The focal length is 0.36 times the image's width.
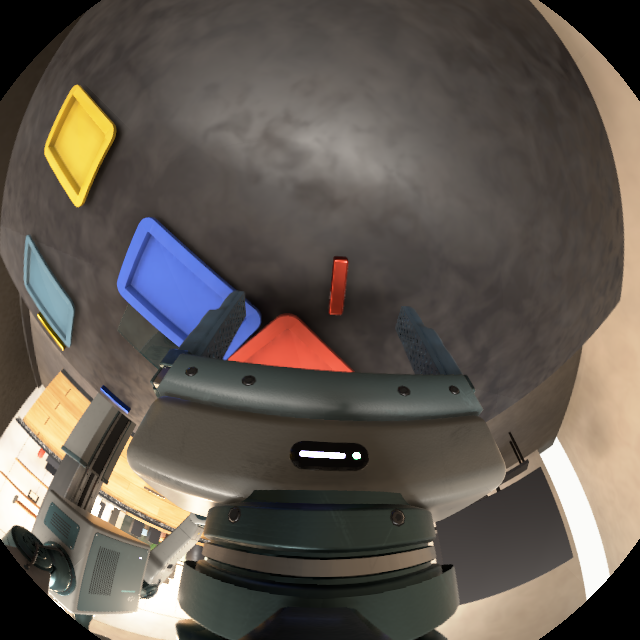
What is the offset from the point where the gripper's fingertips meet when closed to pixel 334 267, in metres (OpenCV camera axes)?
(0.009, -0.034, 0.017)

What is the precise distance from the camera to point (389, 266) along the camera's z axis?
0.19 meters

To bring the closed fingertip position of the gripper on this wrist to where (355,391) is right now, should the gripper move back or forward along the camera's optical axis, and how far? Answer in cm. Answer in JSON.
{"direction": "back", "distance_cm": 9.3}

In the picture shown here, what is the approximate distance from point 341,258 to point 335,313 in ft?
0.16

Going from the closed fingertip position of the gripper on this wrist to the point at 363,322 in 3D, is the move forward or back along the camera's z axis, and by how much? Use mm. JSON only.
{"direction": "forward", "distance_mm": 56}

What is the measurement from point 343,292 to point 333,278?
0.01 meters

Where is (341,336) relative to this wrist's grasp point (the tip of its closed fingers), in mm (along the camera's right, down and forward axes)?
(19, 23, 64)

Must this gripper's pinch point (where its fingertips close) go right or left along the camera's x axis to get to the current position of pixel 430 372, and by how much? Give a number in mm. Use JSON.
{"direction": "right", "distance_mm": 54}

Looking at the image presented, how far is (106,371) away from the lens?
0.28 meters

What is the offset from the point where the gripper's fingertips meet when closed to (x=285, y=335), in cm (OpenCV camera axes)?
(-3.5, 2.2, 6.1)

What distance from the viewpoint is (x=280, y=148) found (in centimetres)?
14.2

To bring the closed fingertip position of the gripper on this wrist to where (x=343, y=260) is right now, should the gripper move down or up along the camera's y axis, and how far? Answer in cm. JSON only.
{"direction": "up", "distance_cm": 4.0}

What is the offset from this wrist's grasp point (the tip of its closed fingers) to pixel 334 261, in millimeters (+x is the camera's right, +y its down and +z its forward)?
(9, -39, 14)

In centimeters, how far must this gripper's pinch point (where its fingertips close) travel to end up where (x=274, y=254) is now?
6.6

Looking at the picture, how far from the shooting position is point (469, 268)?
0.19m

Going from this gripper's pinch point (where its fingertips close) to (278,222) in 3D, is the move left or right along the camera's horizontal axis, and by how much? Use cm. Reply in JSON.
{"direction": "left", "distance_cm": 3.5}

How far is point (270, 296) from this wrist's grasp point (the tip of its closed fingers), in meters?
0.07

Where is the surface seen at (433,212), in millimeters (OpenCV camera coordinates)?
(94, -89, 164)

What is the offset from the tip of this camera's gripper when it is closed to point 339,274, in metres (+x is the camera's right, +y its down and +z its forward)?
(0.014, -0.029, 0.019)
